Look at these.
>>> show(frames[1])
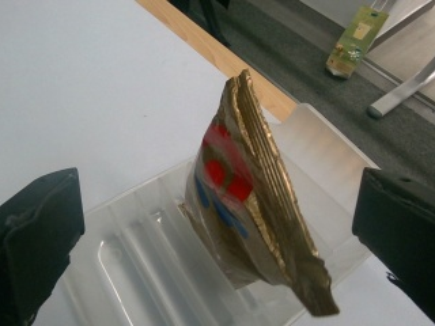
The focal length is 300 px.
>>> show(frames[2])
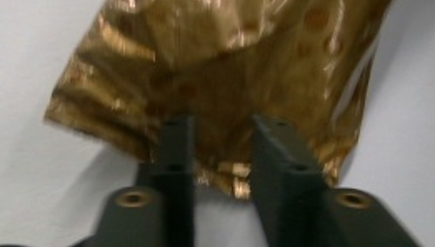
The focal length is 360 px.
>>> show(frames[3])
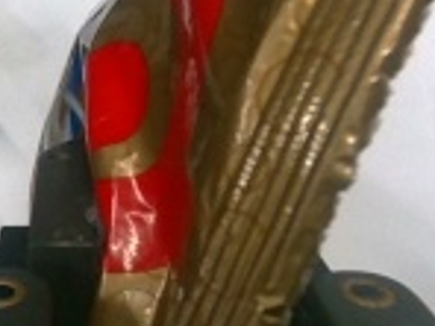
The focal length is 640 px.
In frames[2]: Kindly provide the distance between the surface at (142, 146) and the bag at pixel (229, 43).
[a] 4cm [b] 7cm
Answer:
a
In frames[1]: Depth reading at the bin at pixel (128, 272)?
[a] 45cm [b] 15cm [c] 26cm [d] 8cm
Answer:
c
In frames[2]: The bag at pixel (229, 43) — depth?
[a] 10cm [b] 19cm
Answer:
a
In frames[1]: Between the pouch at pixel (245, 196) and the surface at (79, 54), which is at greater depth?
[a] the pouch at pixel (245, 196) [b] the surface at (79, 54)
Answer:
b
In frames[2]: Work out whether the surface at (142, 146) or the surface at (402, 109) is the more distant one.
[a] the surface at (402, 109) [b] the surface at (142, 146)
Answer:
a
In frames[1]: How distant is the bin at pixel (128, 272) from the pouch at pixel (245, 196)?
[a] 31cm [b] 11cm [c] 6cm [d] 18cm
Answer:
d
